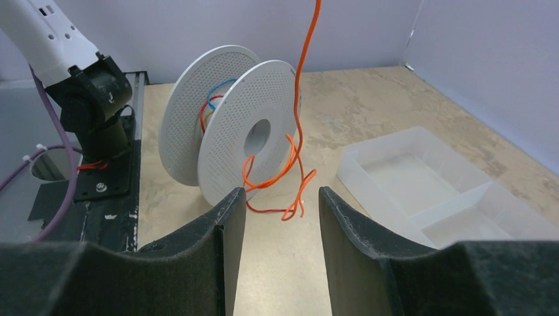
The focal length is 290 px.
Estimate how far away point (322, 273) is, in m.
0.345
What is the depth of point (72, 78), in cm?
33.7
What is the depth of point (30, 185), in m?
0.399
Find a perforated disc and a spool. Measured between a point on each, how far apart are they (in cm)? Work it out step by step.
Perforated disc: at (222, 65), depth ≈ 34.2 cm
Spool: at (251, 122), depth ≈ 33.1 cm
Difference across the image ≈ 7.8 cm
Depth difference = 34.2 - 33.1 = 1.1 cm
Straight-line distance = sqrt(difference across the image^2 + depth difference^2) = sqrt(7.8^2 + 1.1^2) = 7.9 cm
